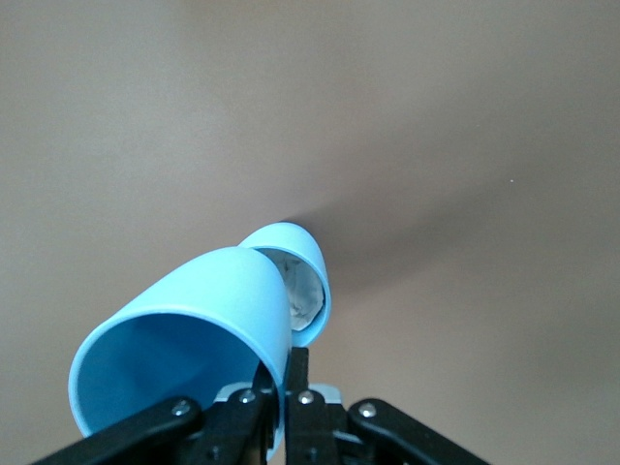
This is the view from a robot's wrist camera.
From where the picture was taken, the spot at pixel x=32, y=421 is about 39 centimeters away.
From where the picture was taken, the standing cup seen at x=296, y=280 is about 30 centimeters away.
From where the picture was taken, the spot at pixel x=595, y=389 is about 38 centimeters away.
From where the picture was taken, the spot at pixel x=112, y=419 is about 15 centimeters away.
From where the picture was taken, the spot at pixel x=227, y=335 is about 21 centimeters away.
